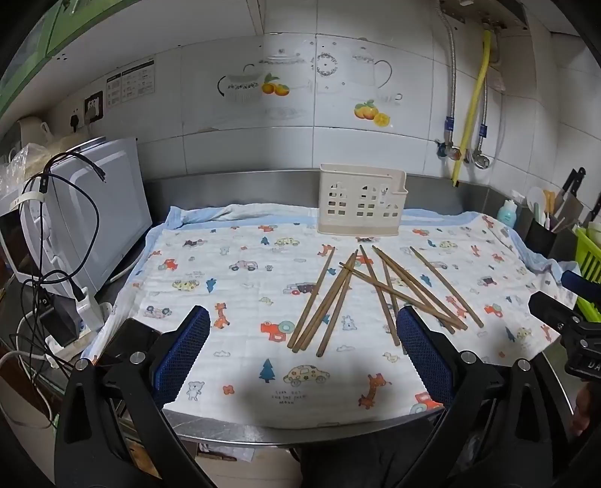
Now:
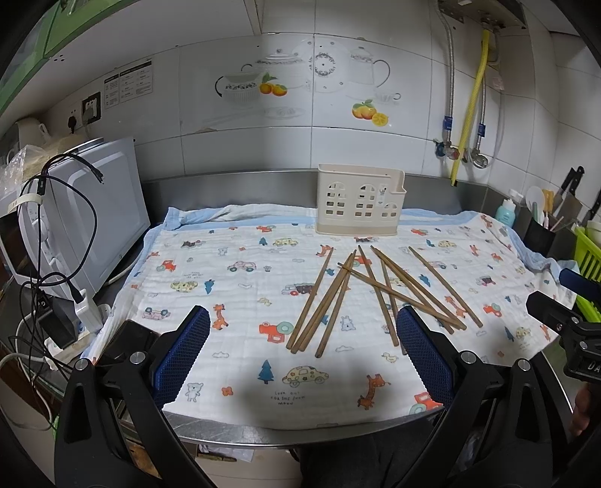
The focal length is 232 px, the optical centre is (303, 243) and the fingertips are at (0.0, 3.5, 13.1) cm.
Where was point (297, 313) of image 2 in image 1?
[299, 313]
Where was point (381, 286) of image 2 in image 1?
[383, 285]
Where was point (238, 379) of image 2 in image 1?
[239, 378]
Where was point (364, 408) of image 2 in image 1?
[365, 407]
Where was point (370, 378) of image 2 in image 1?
[371, 378]
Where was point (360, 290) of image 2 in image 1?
[361, 290]
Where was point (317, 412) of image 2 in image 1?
[318, 411]
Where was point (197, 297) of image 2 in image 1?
[199, 296]
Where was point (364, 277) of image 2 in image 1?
[366, 277]
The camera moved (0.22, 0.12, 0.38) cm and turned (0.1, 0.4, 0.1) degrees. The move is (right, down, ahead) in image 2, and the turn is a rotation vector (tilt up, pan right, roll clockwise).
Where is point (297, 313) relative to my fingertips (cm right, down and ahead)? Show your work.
In image 1: (299, 313)
Lens distortion: small
Corrected for the turn = (299, 313) rotated by (-0.1, -0.4, -0.1) degrees = (297, 313)
Shift in x = 297 - 297 = 0 px, too small to triangulate
Estimated depth ≈ 31.9 cm
Right of the camera ≈ -0.8 cm
Down from the camera ≈ 10.0 cm
From the fingertips = (right, down, depth) - fingertips = (-0.8, 10.0, 31.9) - (0.0, 3.5, 13.1) = (-0.8, 6.5, 18.8) cm
Between the fingers? no
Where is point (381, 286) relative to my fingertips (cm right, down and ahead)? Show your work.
In image 1: (383, 285)
Lens distortion: small
Corrected for the turn = (383, 285) rotated by (-0.1, -0.4, -0.1) degrees = (381, 285)
Shift in y = 285 - 286 = -1 px, too small to triangulate
Estimated depth ≈ 35.5 cm
Right of the camera ≈ 12.7 cm
Down from the camera ≈ 7.0 cm
From the fingertips = (right, down, depth) - fingertips = (12.7, 7.0, 35.5) - (0.0, 3.5, 13.1) = (12.7, 3.5, 22.4) cm
Between the fingers? no
